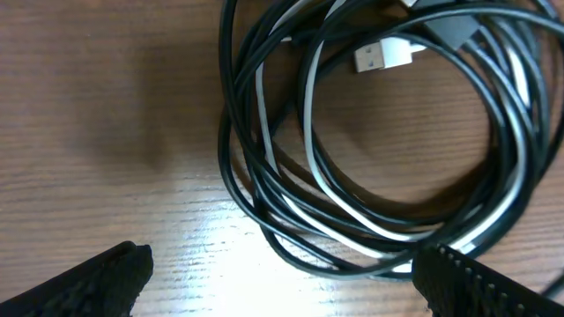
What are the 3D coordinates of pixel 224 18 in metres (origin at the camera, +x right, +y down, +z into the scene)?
(-0.025, -0.059, 0.119)

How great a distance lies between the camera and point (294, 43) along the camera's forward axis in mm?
127

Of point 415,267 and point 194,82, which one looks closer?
point 415,267

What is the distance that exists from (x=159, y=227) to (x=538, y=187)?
203mm

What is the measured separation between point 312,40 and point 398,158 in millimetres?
72

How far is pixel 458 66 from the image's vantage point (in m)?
0.137

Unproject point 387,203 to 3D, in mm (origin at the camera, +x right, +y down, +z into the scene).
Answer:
(54, 23, 148)

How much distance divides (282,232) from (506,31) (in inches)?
5.57

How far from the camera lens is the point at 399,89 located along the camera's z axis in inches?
5.41

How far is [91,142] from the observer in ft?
0.411

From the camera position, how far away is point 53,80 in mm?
119

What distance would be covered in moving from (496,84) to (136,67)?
0.168 m

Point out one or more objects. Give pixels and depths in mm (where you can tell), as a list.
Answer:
- black cord (225, 150)
- white USB plug (383, 57): 129 mm
- white cord (263, 114)
- cables (264, 207)

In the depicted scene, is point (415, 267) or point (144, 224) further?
point (144, 224)

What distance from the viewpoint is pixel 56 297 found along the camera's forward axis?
61mm

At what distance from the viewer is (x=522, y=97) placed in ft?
0.458

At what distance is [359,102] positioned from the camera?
0.136 metres
